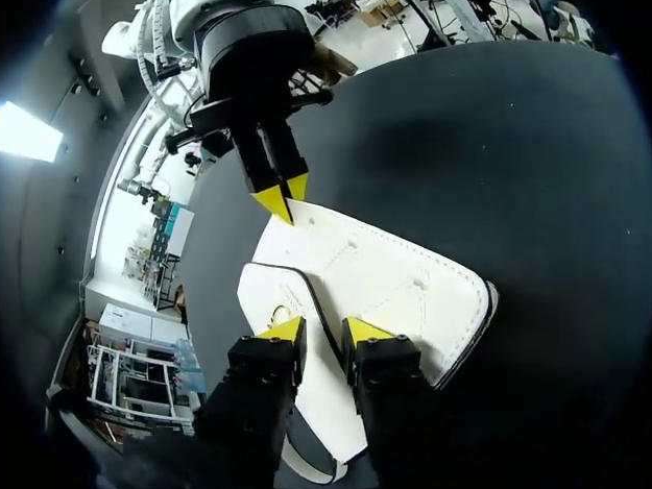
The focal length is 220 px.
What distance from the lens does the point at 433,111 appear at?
0.174 m

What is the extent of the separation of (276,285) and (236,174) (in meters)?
0.588

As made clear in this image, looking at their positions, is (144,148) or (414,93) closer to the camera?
(414,93)

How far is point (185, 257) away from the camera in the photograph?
40.84 inches

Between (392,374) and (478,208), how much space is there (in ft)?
0.410

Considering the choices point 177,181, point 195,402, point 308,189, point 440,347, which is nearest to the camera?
point 440,347

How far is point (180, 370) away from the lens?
2207 mm

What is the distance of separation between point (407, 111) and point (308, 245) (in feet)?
0.603

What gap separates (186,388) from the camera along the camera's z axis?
6.810 feet

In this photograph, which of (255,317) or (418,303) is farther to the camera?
(255,317)

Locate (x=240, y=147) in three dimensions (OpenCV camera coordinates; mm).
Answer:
(-68, -78, 156)

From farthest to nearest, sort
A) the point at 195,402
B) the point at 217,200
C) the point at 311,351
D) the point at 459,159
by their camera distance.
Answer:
1. the point at 195,402
2. the point at 217,200
3. the point at 459,159
4. the point at 311,351

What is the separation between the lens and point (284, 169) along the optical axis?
0.571ft

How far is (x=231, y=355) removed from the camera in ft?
0.248

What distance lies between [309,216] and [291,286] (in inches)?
2.08

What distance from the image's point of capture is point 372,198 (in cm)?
20.2

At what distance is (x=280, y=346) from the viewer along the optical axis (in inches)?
3.32

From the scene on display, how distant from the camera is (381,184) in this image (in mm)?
200

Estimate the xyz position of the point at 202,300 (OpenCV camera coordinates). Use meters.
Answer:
(-0.338, 0.156, 0.527)

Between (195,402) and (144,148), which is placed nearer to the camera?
(144,148)

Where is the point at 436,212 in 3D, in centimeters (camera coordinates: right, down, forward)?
(8.4, -2.4, 15.1)

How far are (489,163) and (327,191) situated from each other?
0.180 meters

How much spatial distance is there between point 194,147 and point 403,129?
543.1 cm
